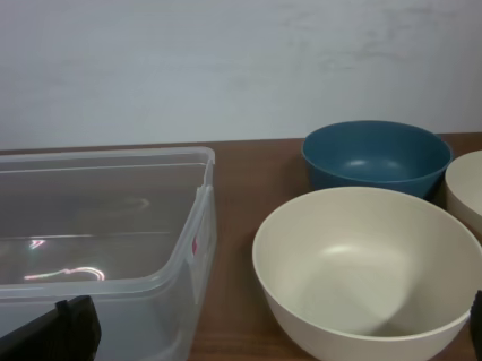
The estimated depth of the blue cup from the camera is 504 mm.
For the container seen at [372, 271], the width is 163 mm.
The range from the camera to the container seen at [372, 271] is 339 mm.
